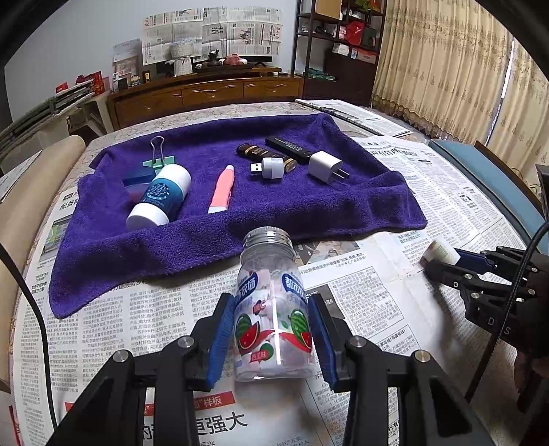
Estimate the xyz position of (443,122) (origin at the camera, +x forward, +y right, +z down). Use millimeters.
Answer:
(1669, 1750, -1103)

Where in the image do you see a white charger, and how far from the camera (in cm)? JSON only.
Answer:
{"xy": [324, 167], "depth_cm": 23.5}

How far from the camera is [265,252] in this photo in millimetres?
118

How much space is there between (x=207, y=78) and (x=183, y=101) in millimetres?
297

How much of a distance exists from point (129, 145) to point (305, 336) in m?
0.324

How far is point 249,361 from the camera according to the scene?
7.9 cm

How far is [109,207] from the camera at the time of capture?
197mm

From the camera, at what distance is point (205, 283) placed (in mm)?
153

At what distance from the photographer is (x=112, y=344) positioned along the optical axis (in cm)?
10.9

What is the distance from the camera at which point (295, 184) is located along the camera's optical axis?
0.241 metres

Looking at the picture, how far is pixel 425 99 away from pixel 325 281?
2.660 metres

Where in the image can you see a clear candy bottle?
(272, 318)

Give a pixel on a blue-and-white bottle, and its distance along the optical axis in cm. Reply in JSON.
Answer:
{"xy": [160, 199], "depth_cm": 16.3}

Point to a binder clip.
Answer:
(158, 154)

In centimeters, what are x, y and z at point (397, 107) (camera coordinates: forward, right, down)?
(213.5, 146.9, -142.7)

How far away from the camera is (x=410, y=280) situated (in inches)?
6.49

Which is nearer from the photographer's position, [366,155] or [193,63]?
[366,155]

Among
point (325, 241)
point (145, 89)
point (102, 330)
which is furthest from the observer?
point (145, 89)

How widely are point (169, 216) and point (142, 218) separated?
0.026m

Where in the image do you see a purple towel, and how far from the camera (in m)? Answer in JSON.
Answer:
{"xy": [238, 223], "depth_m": 0.154}

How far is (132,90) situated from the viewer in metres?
1.374

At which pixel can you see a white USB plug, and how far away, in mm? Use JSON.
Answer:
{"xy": [270, 167], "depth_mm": 232}

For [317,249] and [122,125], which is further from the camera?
[122,125]
